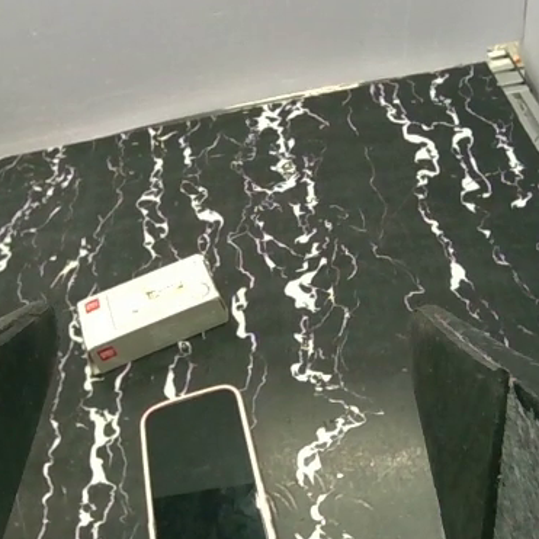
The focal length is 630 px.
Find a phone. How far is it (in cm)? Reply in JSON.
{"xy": [211, 515], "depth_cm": 40.1}
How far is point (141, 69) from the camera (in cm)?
72.0
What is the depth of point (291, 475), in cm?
41.4
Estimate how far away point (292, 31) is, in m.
0.697
